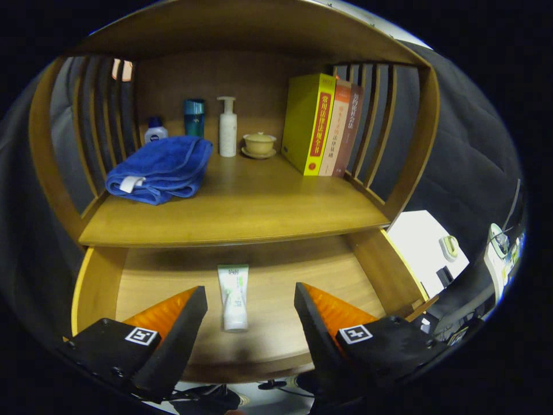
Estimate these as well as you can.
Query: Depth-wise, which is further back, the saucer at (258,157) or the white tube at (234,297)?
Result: the saucer
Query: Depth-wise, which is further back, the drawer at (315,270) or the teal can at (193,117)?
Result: the teal can
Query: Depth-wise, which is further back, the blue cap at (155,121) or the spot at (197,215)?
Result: the blue cap at (155,121)
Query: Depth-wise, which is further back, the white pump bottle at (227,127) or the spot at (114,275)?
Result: the white pump bottle at (227,127)
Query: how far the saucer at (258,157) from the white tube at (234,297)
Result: 15.4 inches
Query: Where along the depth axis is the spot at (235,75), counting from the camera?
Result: 15.8 inches
